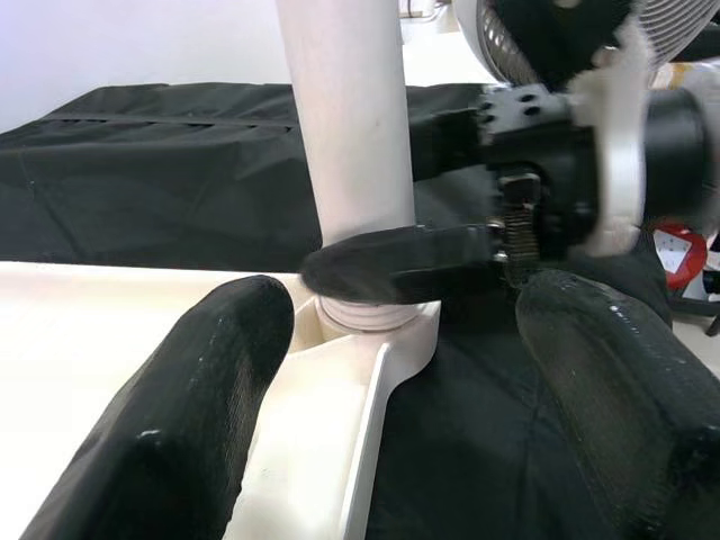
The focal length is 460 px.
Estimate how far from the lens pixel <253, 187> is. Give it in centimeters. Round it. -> 32 cm
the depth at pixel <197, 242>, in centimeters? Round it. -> 28 cm
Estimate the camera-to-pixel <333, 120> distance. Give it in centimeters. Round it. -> 15 cm
